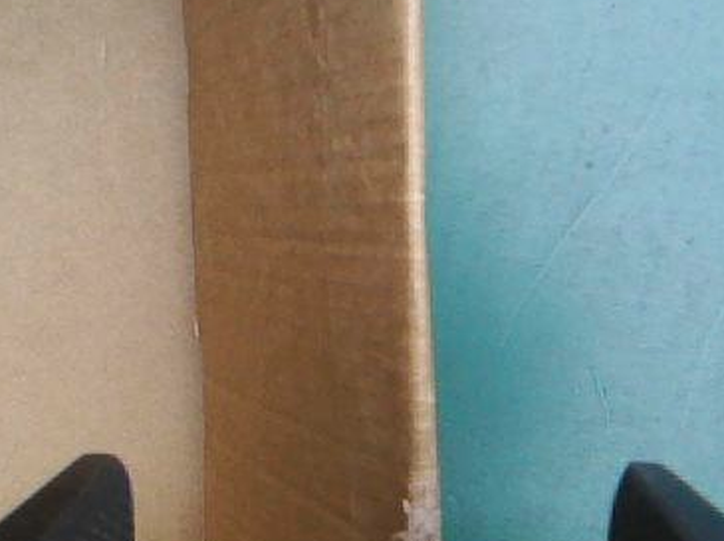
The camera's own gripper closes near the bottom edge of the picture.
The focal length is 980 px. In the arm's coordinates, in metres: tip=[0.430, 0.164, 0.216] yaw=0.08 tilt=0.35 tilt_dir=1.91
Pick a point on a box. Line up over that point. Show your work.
Box: at (6, 266)
Where the gripper would land: (382, 483)
Error right in the image ≈ -0.105 m
Error up in the image ≈ 0.029 m
Image right, in the arm's axes = (cos(yaw), sin(yaw)) = (cos(0.08), sin(0.08)) = (0.997, 0.080)
Image up, in the arm's axes = (-sin(yaw), cos(yaw)) = (-0.080, 0.997)
Move = error right · image right + error up · image up = -0.105 · (0.997, 0.080) + 0.029 · (-0.080, 0.997) = (-0.107, 0.021) m
Target = tip + move = (0.430, 0.164) + (-0.107, 0.021) = (0.323, 0.185) m
Distance to move = √((-0.107)² + 0.021²) = 0.109 m
Lined up before the move (within 0.02 m)? 0.109 ≥ 0.02, so no
